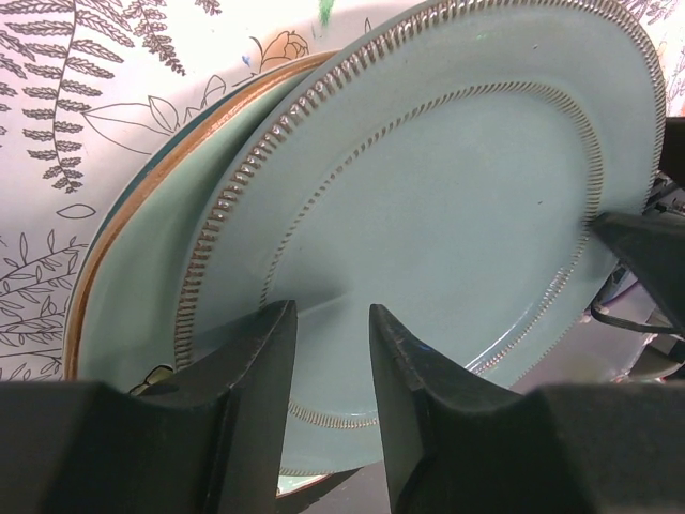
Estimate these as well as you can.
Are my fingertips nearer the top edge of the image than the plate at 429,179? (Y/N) N
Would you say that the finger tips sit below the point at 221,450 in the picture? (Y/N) N
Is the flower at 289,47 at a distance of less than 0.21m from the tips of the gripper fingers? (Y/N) Y
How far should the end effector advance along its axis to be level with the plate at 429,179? 0.036m
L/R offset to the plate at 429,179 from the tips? right by 0.035m
